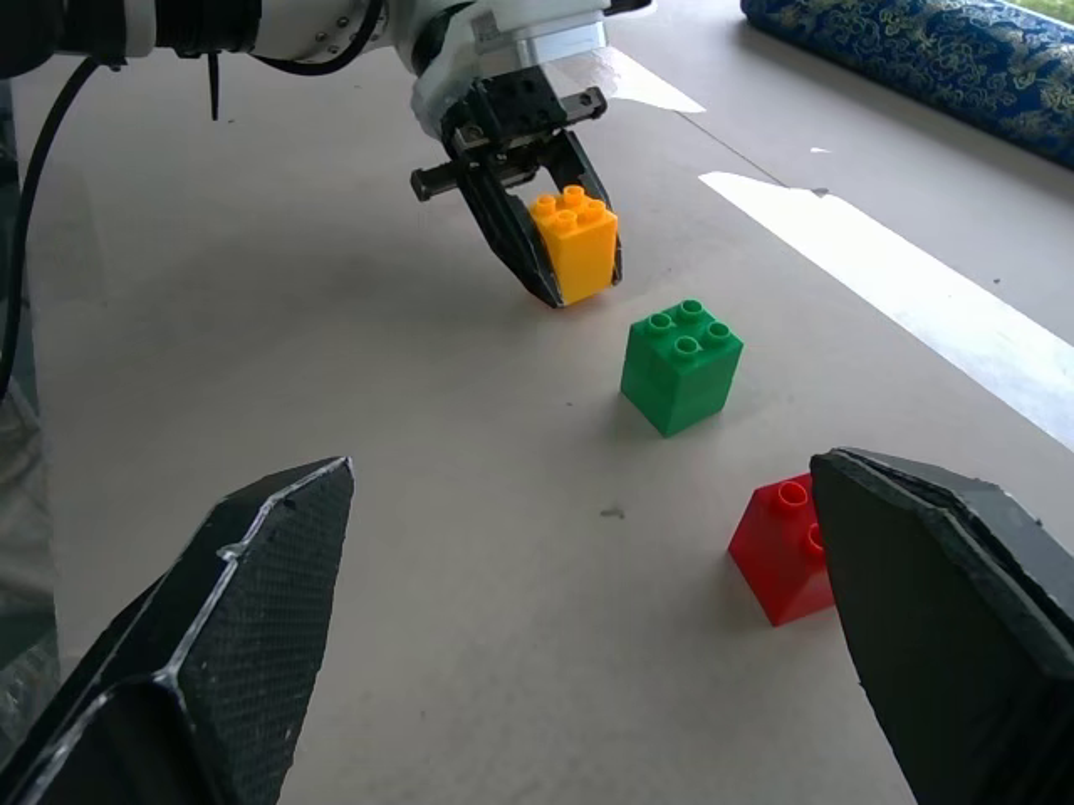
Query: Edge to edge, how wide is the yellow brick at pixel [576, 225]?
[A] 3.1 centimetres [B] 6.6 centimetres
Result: [A]
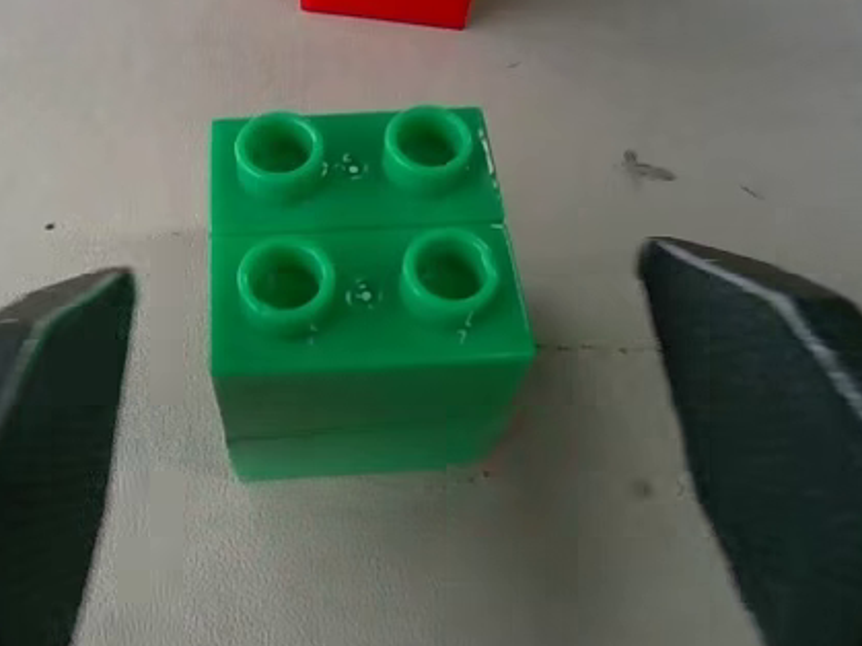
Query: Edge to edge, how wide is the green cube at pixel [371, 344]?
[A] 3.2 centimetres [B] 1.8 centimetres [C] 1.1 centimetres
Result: [A]
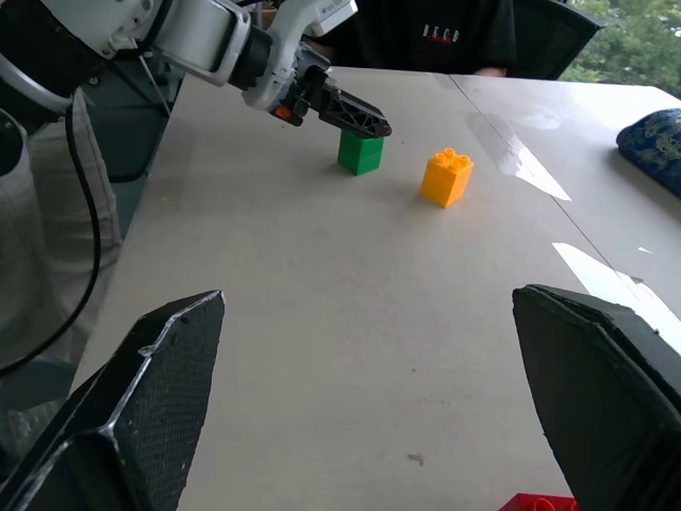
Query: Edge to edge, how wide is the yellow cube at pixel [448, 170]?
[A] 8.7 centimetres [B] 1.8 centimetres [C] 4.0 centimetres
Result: [C]
